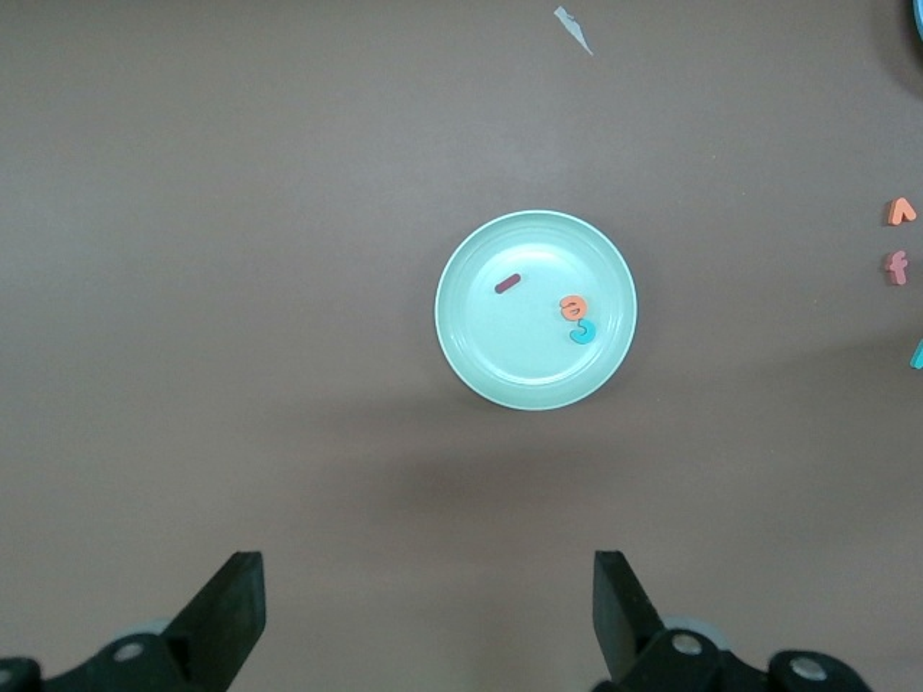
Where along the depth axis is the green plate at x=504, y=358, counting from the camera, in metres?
0.574 m
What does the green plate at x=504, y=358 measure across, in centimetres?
19.9 cm
